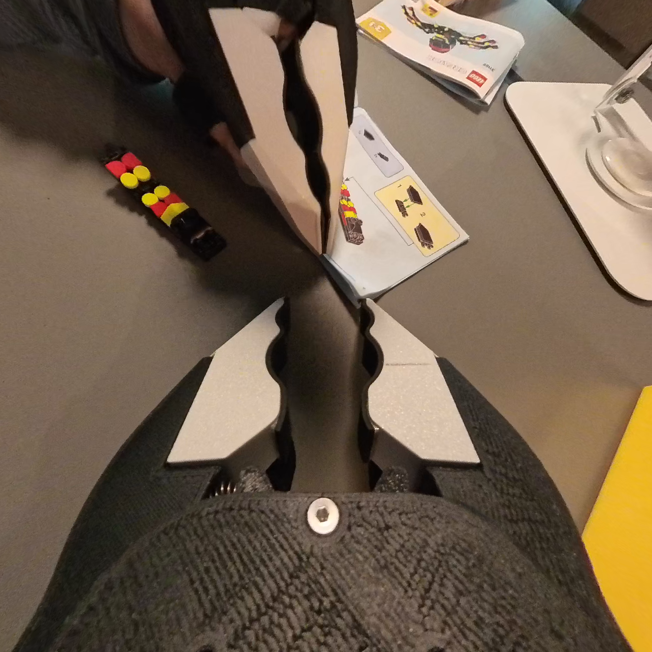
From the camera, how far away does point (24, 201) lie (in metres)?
0.15

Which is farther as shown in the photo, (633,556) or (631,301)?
(631,301)

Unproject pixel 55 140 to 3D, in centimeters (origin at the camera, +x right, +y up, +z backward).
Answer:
(-16.1, 11.1, -16.3)

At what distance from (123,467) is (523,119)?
35.6 centimetres

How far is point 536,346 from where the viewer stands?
0.17 metres

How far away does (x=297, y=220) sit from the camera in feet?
0.47

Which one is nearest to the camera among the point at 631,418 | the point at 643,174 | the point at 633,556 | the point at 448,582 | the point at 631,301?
the point at 448,582

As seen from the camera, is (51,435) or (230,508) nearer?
(230,508)

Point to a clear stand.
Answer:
[564, 159]

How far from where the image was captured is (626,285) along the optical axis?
0.20m

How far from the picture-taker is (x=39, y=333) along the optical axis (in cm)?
13.0

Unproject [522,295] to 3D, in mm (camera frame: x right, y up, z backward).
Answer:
(133, 21, -186)

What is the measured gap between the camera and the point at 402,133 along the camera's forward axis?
21.6cm

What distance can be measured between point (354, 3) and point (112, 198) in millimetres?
292

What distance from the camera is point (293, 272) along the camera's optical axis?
0.534 ft

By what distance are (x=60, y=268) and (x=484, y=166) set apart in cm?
29.3

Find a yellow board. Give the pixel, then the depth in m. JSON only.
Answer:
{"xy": [624, 511], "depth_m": 0.134}

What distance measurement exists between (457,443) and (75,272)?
18.7 centimetres

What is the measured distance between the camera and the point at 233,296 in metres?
0.15
